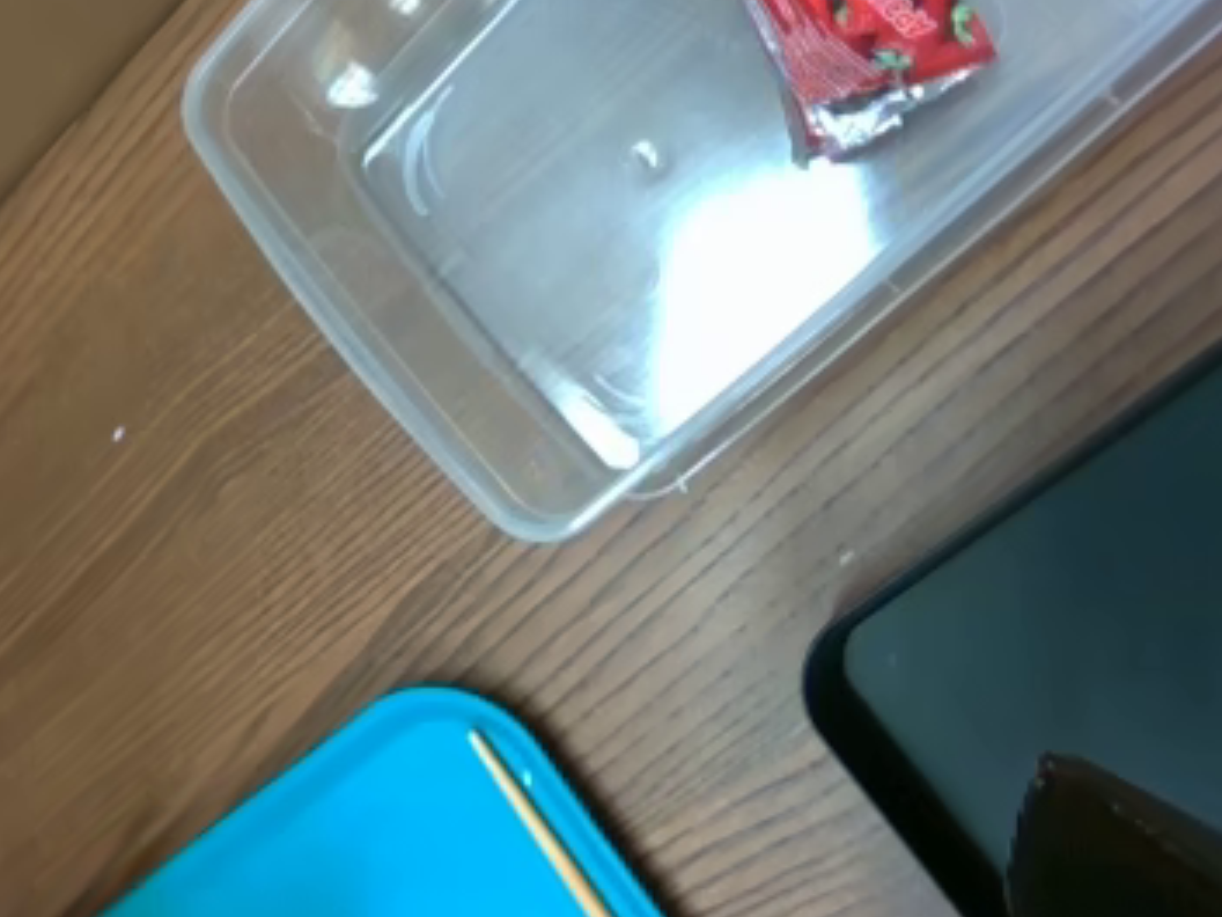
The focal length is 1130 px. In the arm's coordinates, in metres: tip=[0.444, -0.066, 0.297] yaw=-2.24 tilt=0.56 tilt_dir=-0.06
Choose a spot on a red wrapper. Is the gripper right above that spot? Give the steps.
Red wrapper: at (876, 36)
Going straight down, the gripper lands at: (782, 516)
Gap right in the picture ~ 0.032 m
Gap up in the picture ~ 0.156 m
Picture right, in the arm's axes = (cos(yaw), sin(yaw)) = (cos(-2.24), sin(-2.24)) = (-0.620, -0.784)
Picture up, in the arm's axes = (-sin(yaw), cos(yaw)) = (0.784, -0.620)
Move = gap right * picture right + gap up * picture up = 0.032 * (-0.620, -0.784) + 0.156 * (0.784, -0.620) = (0.102, -0.122) m
Goal = tip + move = (0.444, -0.066) + (0.102, -0.122) = (0.546, -0.188) m
Length of the move = sqrt(0.102**2 + (-0.122)**2) = 0.159 m
Lined up (within 0.02 m)? 0.159 >= 0.02, so no
